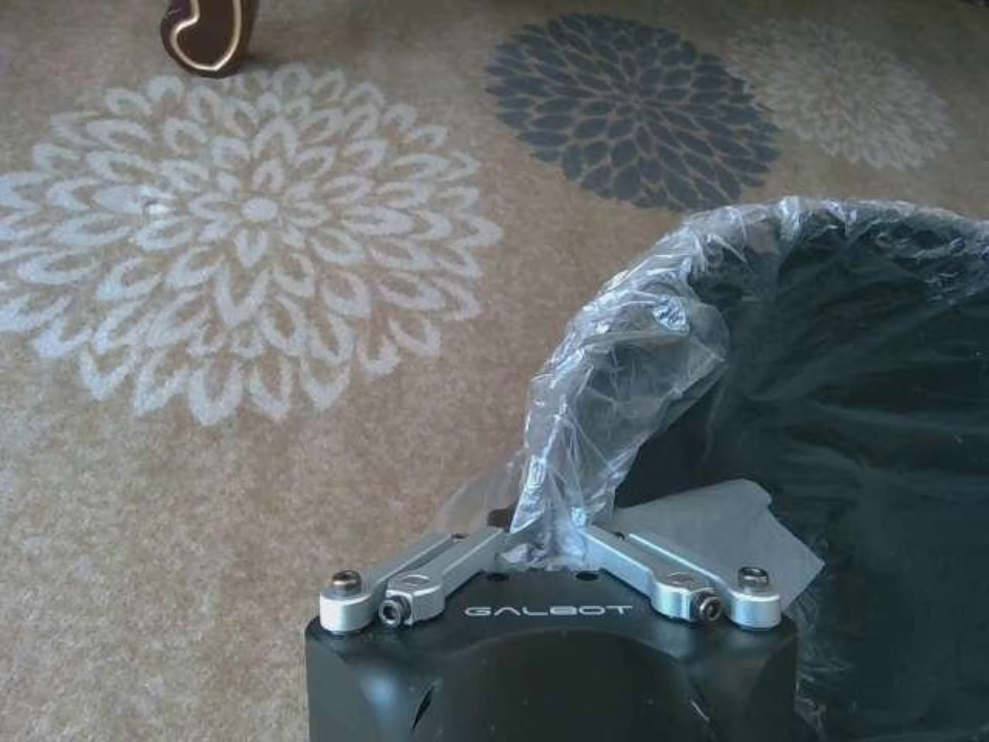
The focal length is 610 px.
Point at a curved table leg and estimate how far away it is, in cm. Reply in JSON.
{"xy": [204, 31], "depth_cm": 61.2}
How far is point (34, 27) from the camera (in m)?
0.638
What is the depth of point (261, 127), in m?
0.624
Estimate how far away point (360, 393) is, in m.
0.496
